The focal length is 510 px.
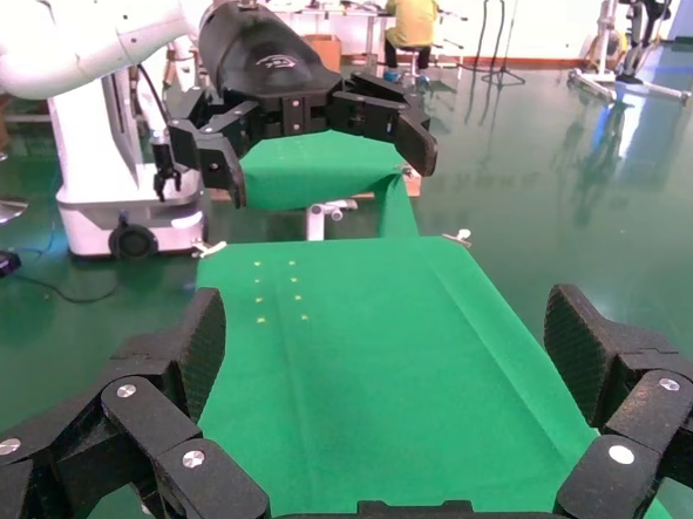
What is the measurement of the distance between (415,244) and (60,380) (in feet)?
3.632

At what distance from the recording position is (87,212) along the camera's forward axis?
1845mm

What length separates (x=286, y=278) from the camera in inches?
38.67

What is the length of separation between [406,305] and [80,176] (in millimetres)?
1413

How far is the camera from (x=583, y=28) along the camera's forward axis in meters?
4.949

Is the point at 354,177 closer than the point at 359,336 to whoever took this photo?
No

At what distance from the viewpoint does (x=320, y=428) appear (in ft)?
2.209

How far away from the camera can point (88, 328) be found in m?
1.660

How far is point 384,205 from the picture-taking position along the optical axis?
5.032ft

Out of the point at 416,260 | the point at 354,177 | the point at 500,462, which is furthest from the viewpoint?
the point at 354,177

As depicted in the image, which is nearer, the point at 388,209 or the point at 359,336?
the point at 359,336

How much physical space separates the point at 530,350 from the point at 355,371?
283 mm

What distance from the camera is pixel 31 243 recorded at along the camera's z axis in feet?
6.966

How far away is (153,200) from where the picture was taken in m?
1.867

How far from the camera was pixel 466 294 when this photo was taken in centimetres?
94.1

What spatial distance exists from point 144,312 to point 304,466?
127.4 cm

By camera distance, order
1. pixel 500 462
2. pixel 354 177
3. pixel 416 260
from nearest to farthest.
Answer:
1. pixel 500 462
2. pixel 416 260
3. pixel 354 177

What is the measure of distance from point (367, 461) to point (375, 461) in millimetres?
10

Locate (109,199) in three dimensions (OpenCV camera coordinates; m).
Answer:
(-0.849, -0.214, 1.845)

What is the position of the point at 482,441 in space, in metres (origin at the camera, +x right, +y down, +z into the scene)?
(0.178, 0.238, 0.659)

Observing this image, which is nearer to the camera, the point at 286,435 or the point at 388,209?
the point at 286,435

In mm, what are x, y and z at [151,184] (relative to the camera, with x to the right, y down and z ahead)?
(-706, -272, 1870)

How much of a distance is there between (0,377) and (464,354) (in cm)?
138.0
